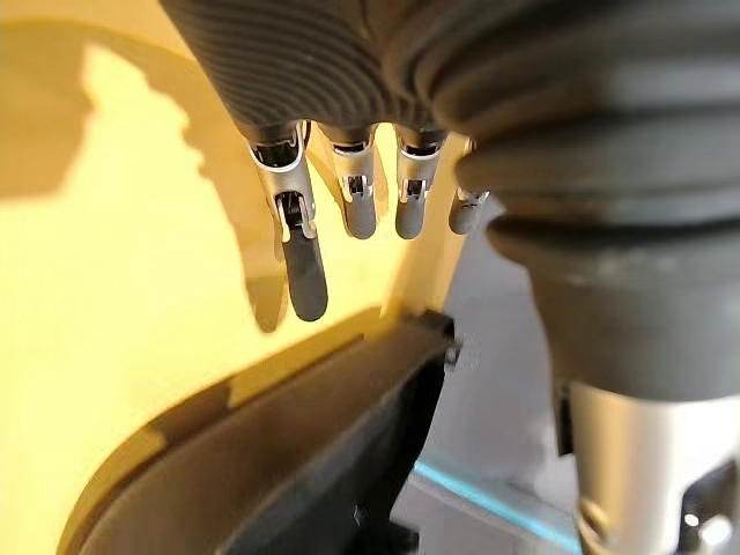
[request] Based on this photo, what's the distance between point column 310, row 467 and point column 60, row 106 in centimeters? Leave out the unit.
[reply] 13.7
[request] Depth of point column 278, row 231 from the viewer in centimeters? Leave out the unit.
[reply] 14.2
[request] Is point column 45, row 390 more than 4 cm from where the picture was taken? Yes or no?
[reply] Yes.
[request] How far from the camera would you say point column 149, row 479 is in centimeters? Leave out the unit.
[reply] 11.8
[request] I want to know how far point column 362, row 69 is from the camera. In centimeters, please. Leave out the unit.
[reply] 7.2
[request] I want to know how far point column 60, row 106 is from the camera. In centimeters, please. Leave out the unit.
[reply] 7.5
